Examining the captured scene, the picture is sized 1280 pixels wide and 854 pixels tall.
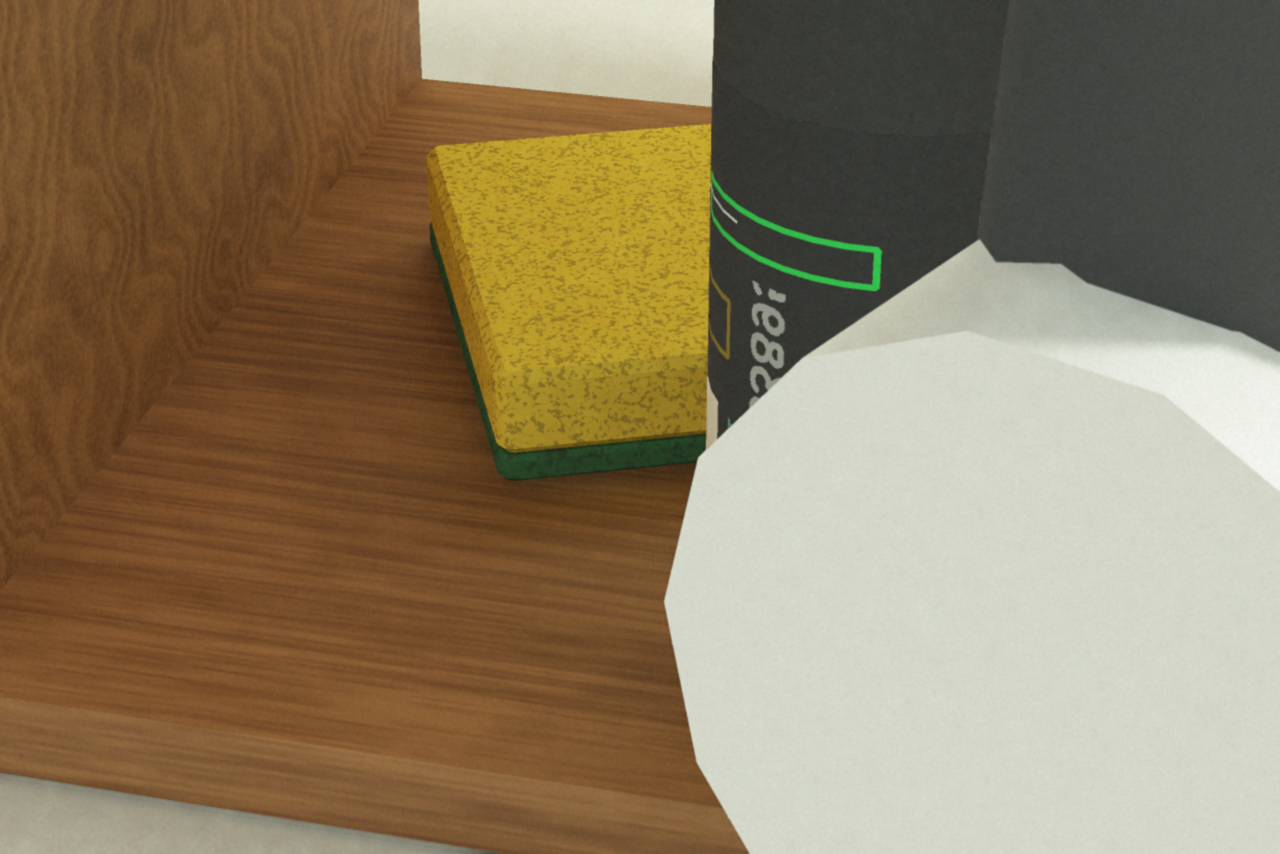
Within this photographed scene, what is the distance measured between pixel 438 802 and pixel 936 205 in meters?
0.137

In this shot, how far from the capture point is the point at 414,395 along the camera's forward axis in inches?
21.41

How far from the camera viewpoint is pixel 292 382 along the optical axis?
0.549m

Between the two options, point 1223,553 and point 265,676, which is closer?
point 1223,553

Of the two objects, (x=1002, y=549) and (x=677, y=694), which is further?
(x=677, y=694)

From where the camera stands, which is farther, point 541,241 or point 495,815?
point 541,241

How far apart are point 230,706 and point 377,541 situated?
0.057m

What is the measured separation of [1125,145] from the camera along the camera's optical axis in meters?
0.240

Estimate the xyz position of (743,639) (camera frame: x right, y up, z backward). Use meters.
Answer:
(0.011, -0.023, -0.276)

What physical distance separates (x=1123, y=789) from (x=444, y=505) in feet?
0.884

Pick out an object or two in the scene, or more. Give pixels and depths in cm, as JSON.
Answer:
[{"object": "sponge", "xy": [580, 294], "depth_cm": 53.0}]

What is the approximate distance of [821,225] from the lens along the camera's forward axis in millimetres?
388

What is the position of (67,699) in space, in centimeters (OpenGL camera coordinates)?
(-10.0, -4.8, -45.1)

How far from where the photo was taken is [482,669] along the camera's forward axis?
45.8cm

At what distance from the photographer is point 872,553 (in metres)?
0.259

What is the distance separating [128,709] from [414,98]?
0.271m

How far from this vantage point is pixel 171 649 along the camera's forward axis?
18.26 inches

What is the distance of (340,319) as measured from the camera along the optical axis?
57.3cm
